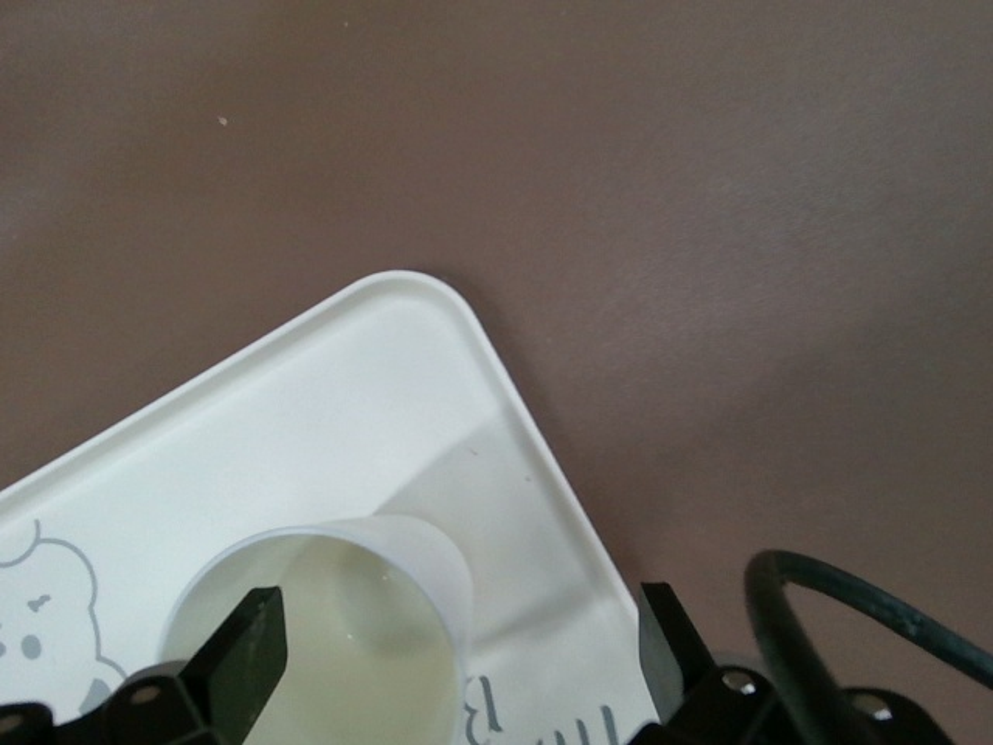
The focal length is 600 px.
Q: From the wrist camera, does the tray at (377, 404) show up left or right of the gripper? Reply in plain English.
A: Relative to the end effector, the tray at (377, 404) falls on the left.
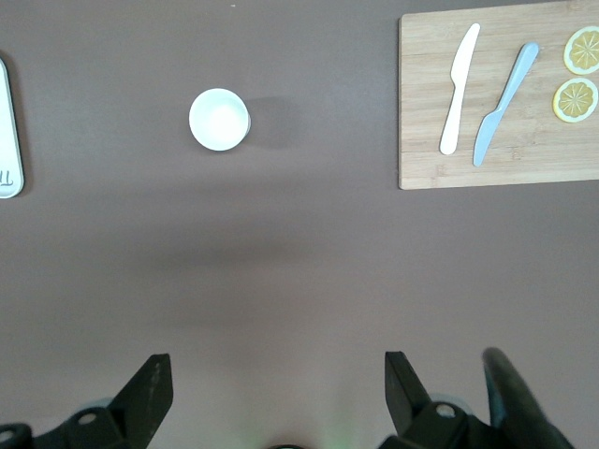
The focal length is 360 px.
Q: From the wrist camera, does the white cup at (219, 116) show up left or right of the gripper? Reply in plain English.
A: Relative to the end effector, the white cup at (219, 116) falls on the left.
